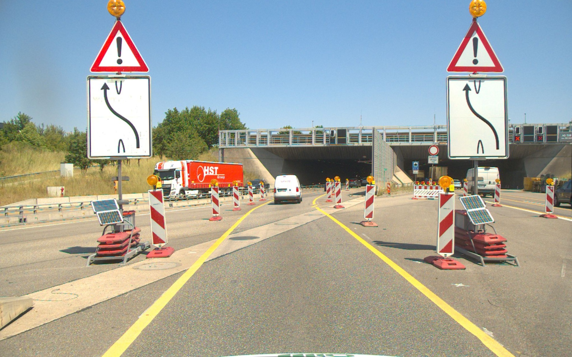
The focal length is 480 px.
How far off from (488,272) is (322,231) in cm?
592

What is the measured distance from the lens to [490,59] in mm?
9776

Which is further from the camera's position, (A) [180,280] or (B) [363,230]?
(B) [363,230]

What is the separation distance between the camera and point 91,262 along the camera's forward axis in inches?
361

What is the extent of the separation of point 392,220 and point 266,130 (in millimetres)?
60276

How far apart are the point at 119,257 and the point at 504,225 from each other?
11.8m

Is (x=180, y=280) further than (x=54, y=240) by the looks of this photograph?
No

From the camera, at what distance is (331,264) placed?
8.49 meters

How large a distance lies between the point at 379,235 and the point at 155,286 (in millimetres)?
7135

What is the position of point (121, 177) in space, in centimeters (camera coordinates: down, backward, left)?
(23, -5897, 2067)

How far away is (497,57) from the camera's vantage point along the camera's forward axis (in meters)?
9.80

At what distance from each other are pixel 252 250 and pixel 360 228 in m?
5.10

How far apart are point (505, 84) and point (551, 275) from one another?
3.95 m

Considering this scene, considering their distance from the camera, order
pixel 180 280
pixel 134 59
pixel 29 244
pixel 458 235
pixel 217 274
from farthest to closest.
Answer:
pixel 29 244
pixel 134 59
pixel 458 235
pixel 217 274
pixel 180 280

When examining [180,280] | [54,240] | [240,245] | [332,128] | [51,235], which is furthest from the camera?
[332,128]

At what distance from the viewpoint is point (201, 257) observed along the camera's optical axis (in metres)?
8.94

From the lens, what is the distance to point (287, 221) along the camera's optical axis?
1647 centimetres

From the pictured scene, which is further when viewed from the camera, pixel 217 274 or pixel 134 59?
pixel 134 59

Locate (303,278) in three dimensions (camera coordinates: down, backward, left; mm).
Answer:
(1476, -7251, -185)

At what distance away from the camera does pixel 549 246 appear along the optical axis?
1081 centimetres

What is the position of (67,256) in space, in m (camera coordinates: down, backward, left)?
(1.60, -10.01, 4.65)

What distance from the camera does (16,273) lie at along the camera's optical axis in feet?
26.3

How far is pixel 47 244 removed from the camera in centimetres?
1245
